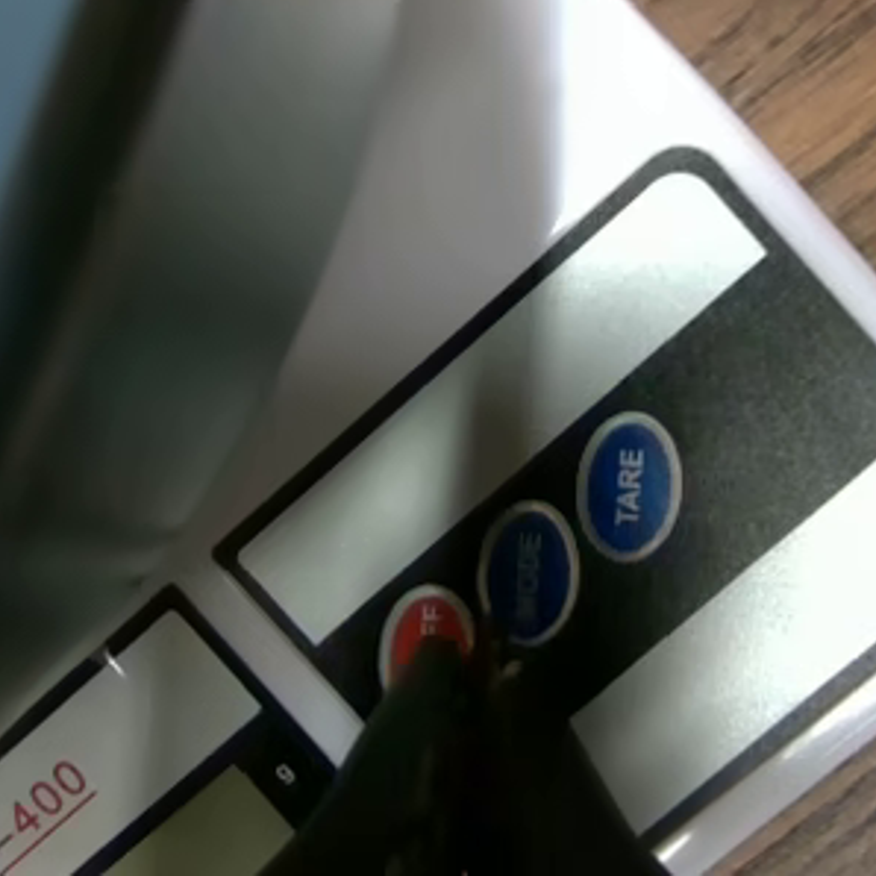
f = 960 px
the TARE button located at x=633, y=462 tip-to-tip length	16 mm
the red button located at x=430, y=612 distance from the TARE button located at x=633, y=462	27 mm
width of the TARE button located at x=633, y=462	10 mm
